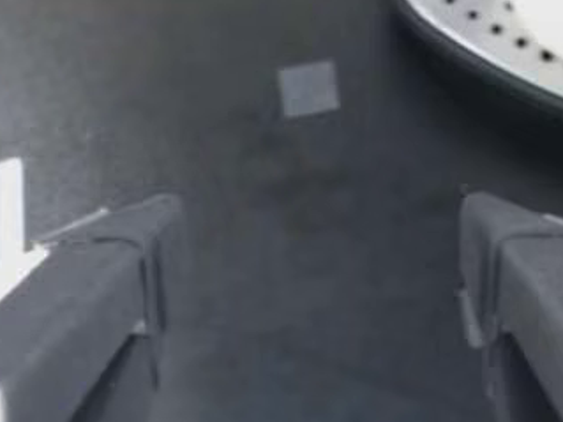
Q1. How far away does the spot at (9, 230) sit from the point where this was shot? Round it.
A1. Approximately 39cm

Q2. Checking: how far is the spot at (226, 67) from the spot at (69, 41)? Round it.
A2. Approximately 6cm

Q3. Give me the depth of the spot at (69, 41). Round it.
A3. Approximately 41cm

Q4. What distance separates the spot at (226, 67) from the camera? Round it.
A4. Approximately 40cm

